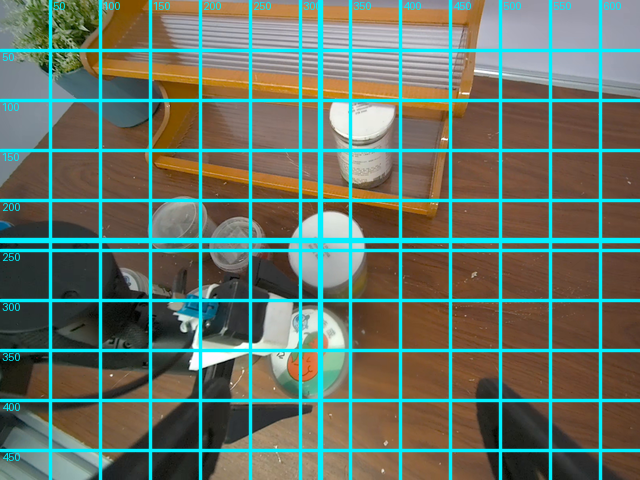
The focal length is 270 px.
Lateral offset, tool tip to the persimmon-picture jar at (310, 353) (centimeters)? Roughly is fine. Left by 3 cm
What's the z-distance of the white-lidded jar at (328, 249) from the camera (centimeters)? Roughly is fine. 30 cm
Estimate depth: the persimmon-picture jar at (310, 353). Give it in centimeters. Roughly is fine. 26 cm
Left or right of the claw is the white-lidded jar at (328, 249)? Left
